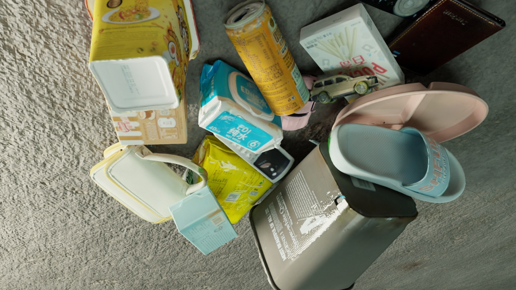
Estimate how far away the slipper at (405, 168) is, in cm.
56.5
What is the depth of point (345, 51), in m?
0.489
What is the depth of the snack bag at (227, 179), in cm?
71.9
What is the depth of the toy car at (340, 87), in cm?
50.0
